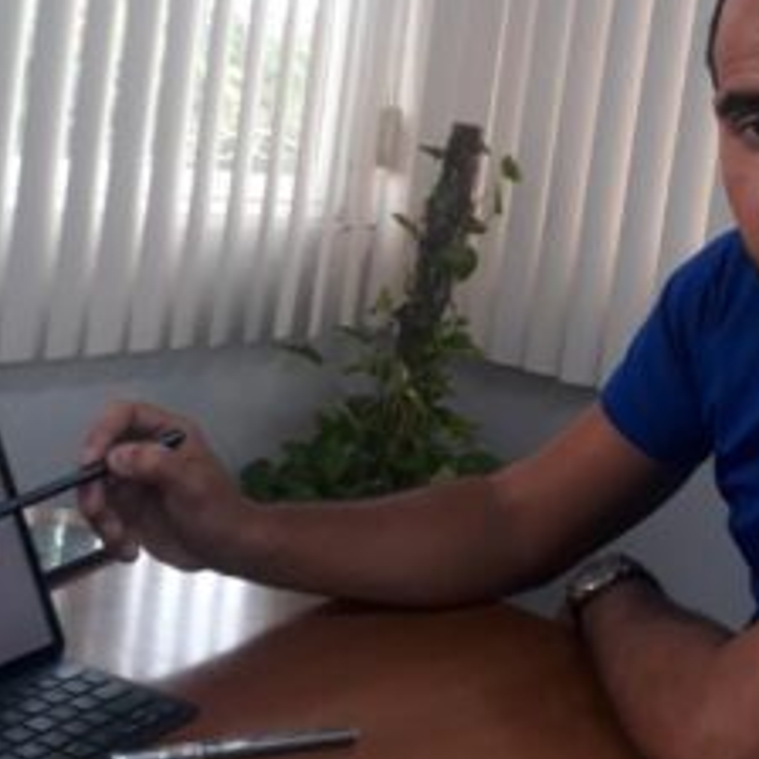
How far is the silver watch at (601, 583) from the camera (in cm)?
93.0
